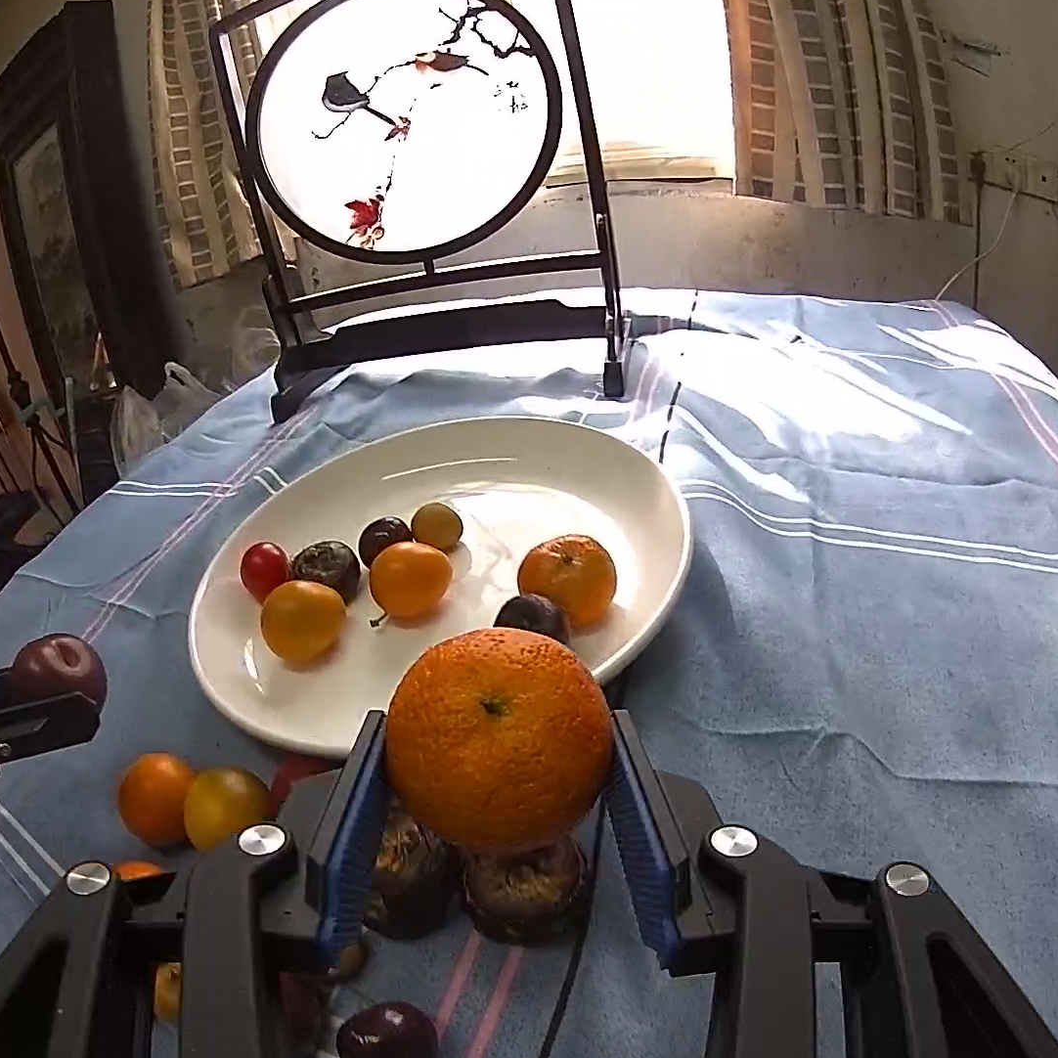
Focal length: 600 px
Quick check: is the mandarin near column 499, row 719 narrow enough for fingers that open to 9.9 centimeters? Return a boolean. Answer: true
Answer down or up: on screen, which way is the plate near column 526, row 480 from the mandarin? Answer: up
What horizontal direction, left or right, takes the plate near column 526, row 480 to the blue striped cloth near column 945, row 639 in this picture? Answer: right
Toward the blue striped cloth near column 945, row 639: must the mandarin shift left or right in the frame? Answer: right
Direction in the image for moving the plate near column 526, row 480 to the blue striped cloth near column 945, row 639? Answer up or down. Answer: down
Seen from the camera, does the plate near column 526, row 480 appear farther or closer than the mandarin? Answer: farther
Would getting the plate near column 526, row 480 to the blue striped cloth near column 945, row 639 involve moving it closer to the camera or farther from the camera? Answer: closer
